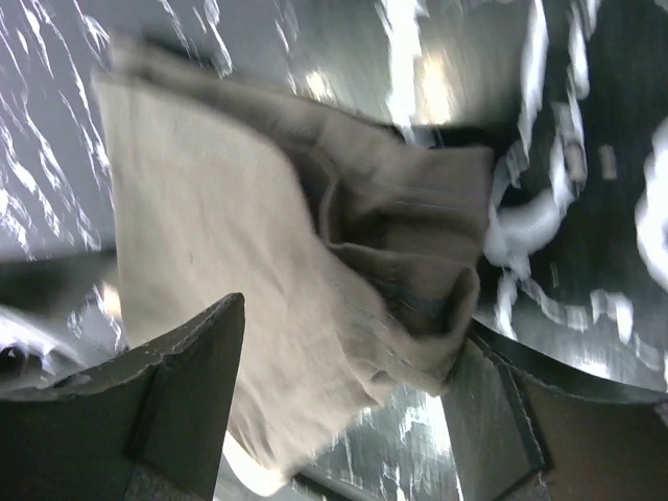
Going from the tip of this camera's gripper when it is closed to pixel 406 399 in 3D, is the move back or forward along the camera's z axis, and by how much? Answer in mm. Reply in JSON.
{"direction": "forward", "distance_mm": 34}

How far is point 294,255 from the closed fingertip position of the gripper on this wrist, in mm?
29

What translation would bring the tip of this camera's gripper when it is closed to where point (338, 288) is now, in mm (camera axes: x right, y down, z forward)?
(2, -8, -11)

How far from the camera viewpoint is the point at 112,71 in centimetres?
18.7

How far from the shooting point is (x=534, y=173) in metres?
0.11

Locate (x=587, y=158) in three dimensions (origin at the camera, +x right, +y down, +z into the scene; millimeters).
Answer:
(63, -25, 102)

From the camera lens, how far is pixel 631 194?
10.1 cm

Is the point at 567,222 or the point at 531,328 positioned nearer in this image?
the point at 567,222

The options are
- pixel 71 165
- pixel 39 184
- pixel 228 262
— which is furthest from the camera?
pixel 39 184

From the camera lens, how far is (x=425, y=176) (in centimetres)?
12.4

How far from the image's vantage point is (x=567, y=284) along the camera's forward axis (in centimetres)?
12.0

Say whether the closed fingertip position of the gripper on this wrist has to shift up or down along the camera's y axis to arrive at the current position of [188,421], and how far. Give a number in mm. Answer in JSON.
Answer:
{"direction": "down", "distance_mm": 20}

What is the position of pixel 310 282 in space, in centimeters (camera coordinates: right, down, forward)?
(-1.1, 1.1, 16.3)

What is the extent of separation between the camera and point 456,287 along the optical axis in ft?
0.40

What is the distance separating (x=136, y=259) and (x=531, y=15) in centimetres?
22.2

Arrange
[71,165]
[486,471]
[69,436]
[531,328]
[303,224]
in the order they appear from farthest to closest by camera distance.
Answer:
1. [71,165]
2. [303,224]
3. [531,328]
4. [486,471]
5. [69,436]

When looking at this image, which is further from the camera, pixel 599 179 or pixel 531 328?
pixel 531 328

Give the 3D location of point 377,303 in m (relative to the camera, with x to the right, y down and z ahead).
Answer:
(0.012, 0.015, 0.125)

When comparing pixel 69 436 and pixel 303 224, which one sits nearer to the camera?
pixel 69 436

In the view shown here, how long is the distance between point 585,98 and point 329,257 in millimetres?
85

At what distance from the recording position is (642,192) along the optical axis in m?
0.10

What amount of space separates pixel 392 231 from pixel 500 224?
0.108ft

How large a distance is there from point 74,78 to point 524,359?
0.794ft

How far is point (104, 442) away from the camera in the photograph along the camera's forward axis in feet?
0.20

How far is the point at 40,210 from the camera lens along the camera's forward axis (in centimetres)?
31.7

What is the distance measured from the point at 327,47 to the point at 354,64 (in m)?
0.01

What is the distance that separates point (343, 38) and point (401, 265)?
7.1 centimetres
